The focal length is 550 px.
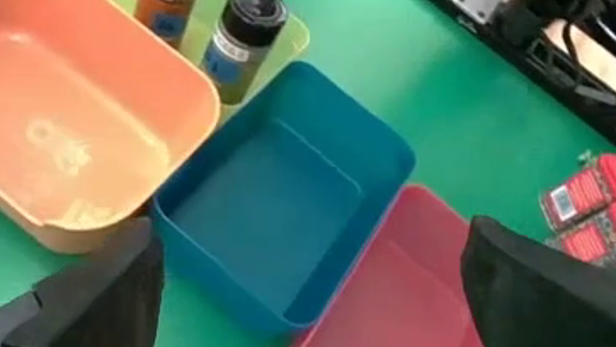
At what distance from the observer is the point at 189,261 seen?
0.343 metres

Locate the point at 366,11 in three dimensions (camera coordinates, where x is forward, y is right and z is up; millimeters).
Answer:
(621, 64, 183)

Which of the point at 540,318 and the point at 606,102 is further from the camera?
the point at 606,102

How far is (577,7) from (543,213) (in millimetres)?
249

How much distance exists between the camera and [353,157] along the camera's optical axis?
0.469 meters

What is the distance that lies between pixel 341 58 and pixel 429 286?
24.1 cm

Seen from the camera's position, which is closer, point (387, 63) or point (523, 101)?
point (387, 63)

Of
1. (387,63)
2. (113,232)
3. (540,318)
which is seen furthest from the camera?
(387,63)

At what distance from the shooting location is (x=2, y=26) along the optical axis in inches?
15.64

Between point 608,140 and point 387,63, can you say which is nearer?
point 387,63

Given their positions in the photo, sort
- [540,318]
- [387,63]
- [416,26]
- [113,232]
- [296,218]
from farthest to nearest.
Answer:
[416,26], [387,63], [296,218], [113,232], [540,318]

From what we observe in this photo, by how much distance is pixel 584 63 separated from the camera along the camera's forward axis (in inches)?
30.14

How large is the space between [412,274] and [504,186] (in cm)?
17.2

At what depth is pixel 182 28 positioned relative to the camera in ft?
1.439

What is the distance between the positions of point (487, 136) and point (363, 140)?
0.205 metres

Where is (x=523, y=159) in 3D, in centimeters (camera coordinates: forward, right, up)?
(60.5, 22.6, 1.6)

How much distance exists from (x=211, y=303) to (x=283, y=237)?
81 mm

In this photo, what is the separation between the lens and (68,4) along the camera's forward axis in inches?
14.93

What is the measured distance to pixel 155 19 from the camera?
416mm

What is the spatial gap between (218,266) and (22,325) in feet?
0.864

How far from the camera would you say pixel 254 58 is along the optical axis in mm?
404

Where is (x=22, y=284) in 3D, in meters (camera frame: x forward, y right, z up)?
(0.329, -0.177, -0.069)

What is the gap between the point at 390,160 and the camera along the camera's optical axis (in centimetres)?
45.2
